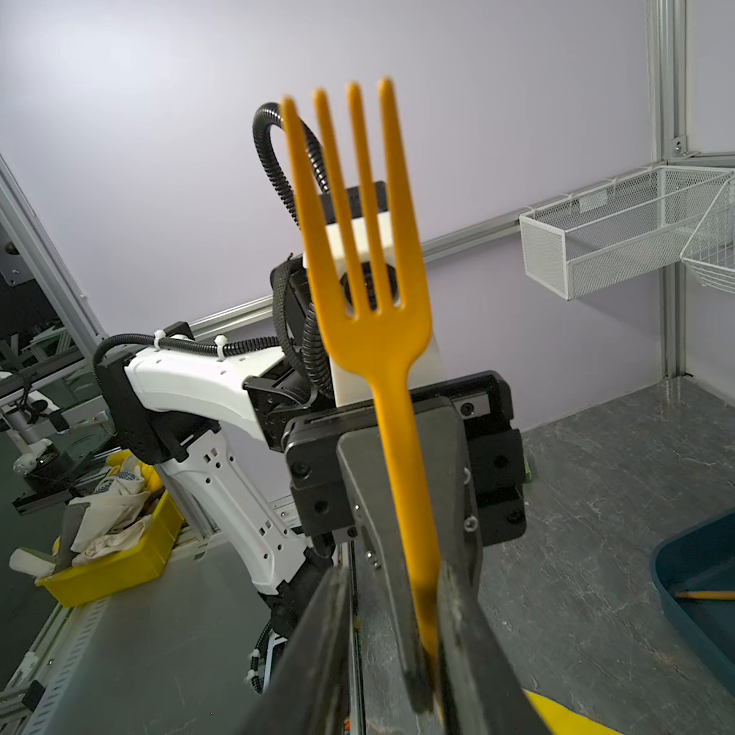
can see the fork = true
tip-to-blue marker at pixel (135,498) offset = not in this picture
